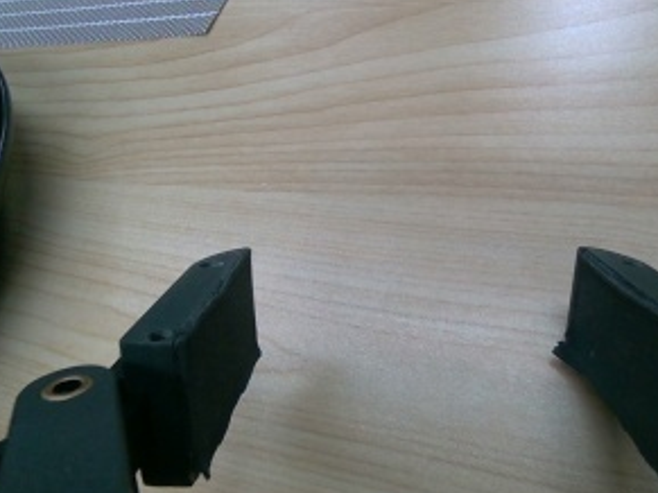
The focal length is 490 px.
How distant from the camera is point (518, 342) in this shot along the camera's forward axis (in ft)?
0.34

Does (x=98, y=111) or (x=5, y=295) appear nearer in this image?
(x=5, y=295)

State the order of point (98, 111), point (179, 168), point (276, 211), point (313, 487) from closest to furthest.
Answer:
point (313, 487)
point (276, 211)
point (179, 168)
point (98, 111)

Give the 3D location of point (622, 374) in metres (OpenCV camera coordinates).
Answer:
(0.045, 0.019, 0.070)

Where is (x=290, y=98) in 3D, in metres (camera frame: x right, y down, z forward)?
(-0.013, -0.050, 0.169)

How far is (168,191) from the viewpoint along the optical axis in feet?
0.53

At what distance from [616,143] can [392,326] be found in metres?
0.08

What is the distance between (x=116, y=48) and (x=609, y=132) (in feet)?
0.65

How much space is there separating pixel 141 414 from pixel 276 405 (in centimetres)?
5.0

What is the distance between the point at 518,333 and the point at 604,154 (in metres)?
0.06

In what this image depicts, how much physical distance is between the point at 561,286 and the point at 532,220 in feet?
0.06

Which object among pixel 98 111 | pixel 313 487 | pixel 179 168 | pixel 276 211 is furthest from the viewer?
pixel 98 111

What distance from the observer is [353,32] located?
17.7cm

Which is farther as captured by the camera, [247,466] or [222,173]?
[222,173]

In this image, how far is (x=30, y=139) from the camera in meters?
0.20

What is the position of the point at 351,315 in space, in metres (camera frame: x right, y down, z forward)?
(0.006, 0.017, 0.121)

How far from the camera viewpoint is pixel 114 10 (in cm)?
23.5

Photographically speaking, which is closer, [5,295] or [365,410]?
[365,410]

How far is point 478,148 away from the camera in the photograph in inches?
5.32

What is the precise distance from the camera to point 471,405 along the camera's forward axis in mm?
101

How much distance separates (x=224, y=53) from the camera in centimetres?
19.3

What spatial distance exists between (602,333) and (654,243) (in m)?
0.05

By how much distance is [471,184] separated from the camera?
0.13 metres
